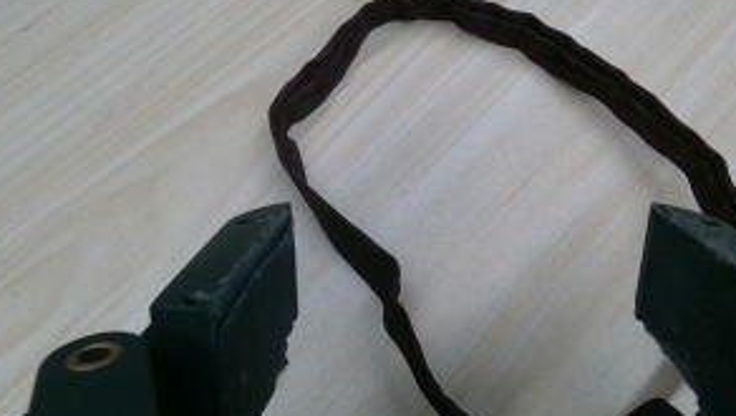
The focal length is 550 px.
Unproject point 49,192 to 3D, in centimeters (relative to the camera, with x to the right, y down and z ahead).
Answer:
(-9.9, -0.5, 18.1)

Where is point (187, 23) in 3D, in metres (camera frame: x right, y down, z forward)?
(-0.064, -0.067, 0.204)

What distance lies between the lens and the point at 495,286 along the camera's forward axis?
0.147 m

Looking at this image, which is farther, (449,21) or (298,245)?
(449,21)

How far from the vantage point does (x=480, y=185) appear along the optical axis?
6.30 inches

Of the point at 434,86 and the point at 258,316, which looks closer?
the point at 258,316

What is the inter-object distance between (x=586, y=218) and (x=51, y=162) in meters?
0.168

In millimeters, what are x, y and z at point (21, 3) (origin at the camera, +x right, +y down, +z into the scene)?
(-131, -78, 221)

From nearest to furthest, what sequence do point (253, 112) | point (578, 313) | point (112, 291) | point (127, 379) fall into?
point (127, 379), point (578, 313), point (112, 291), point (253, 112)

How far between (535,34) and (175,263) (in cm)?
13.3

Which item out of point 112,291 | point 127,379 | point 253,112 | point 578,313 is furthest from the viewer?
point 253,112

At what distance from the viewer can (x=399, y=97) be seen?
177mm

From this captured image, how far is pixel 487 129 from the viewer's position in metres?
0.168

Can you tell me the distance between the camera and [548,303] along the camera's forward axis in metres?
0.143

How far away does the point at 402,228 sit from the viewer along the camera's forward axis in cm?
15.8

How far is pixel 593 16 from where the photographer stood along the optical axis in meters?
0.180

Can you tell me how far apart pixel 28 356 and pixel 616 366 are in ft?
0.515

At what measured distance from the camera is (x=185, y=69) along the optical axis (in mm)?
195

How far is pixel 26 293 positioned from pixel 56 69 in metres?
0.083

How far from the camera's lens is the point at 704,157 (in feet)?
0.494

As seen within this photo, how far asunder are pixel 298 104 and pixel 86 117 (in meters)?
0.074

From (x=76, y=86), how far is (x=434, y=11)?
4.97 inches

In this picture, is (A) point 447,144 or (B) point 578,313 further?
(A) point 447,144
